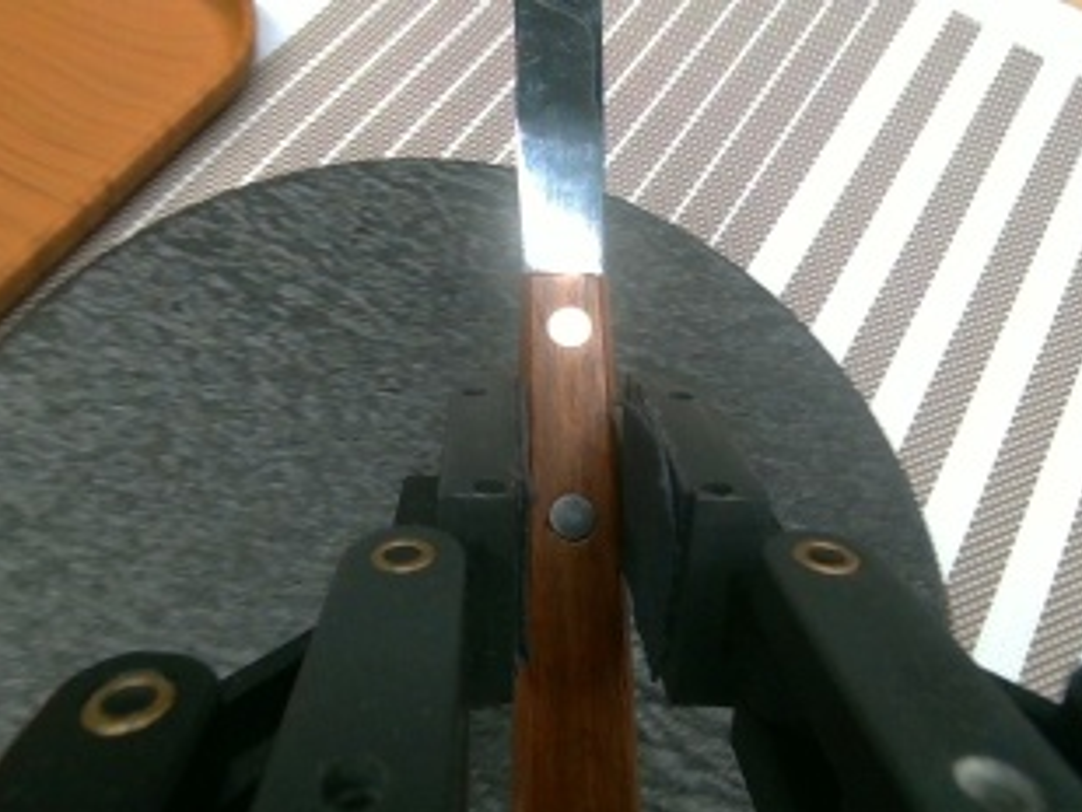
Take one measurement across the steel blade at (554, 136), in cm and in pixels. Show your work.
True size ≈ 1.3 cm
Endpoints: (519, 136), (604, 136)
Size in the image = 604 − 519 = 85 px
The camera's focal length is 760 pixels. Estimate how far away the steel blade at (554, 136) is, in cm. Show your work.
Depth = focal length × true size ÷ size in the image = 760 × 1.3 ÷ 85 = 11.6 cm
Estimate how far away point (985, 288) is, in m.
0.212
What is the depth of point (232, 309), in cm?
17.4
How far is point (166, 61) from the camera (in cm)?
21.4
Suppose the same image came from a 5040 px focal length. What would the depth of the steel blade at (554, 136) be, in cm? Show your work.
Depth = focal length × true size ÷ size in the image = 5040 × 1.3 ÷ 85 = 77.1 cm
